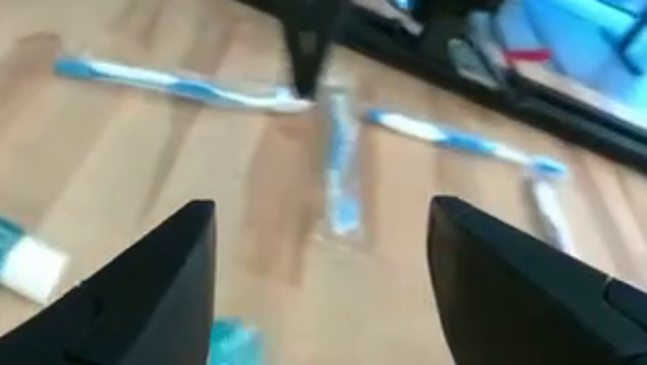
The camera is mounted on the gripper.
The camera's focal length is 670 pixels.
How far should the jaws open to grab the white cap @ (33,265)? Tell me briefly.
Approximately 0.9 inches.

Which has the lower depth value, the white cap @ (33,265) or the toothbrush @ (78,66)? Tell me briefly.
Should be the white cap.

